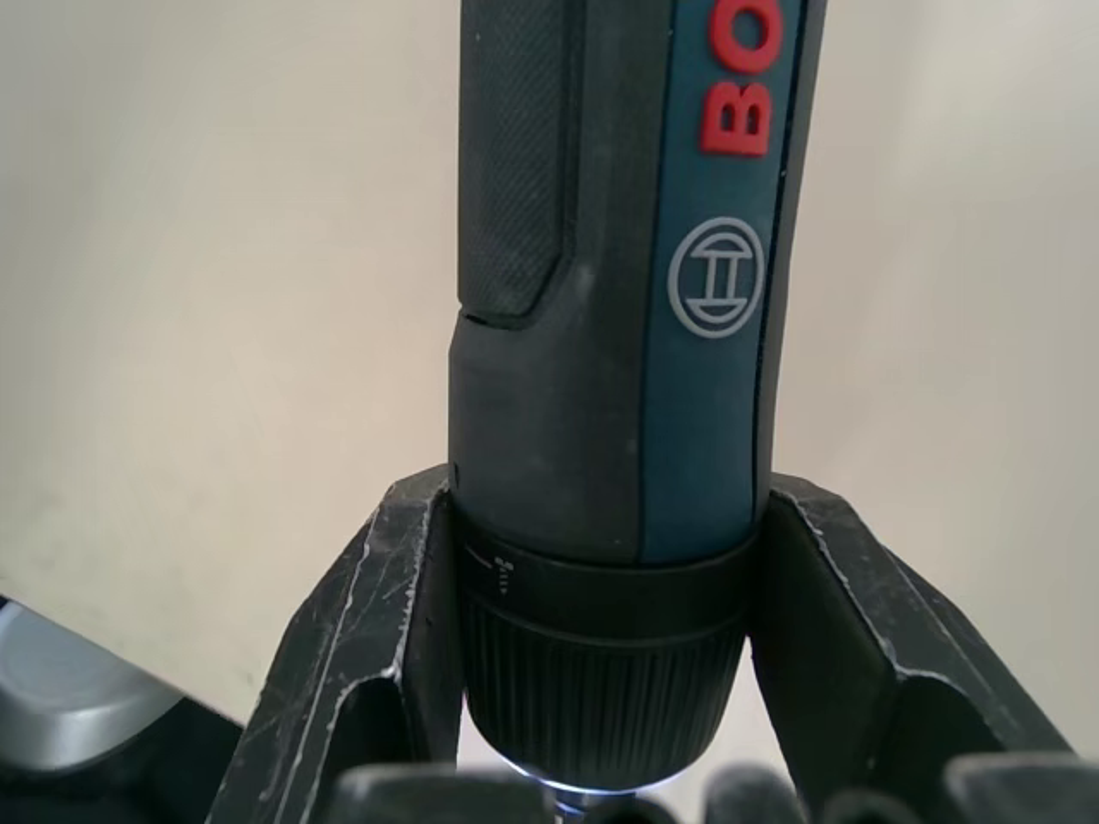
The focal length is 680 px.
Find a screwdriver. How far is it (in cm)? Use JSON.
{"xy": [636, 129], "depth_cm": 6.0}
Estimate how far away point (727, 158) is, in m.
0.06
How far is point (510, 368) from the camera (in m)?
0.07
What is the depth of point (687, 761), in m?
0.09
